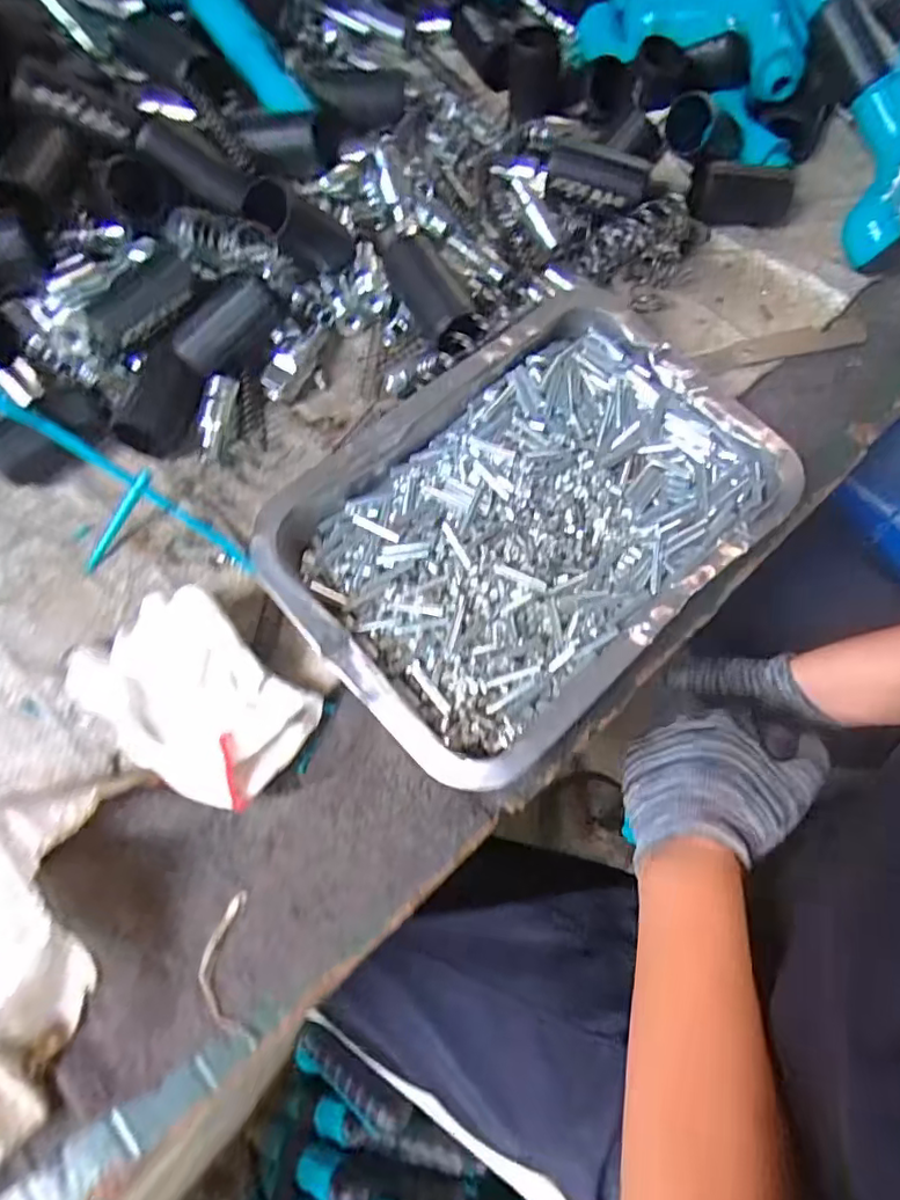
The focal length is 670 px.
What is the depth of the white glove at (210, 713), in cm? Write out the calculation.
Edge pixels: (75, 650), (245, 808)
True size ≈ 11.0 cm
Size in the image = √((245 − 75)² + (808 − 650)²) = 232 px
Distance = focal length × true size / size in the image = 670 × 11.0 / 232 = 31.8 cm
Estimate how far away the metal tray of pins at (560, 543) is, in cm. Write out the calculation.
Edge pixels: (352, 695), (685, 362)
True size ≈ 25.1 cm
Size in the image = √((685 − 352)² + (695 − 362)²) = 471 px
Distance = focal length × true size / size in the image = 670 × 25.1 / 471 = 35.7 cm
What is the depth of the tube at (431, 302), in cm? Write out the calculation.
Edge pixels: (394, 237), (468, 349)
True size ≈ 7.7 cm
Size in the image = √((468 − 394)² + (349 − 237)²) = 134 px
Distance = focal length × true size / size in the image = 670 × 7.7 / 134 = 38.5 cm
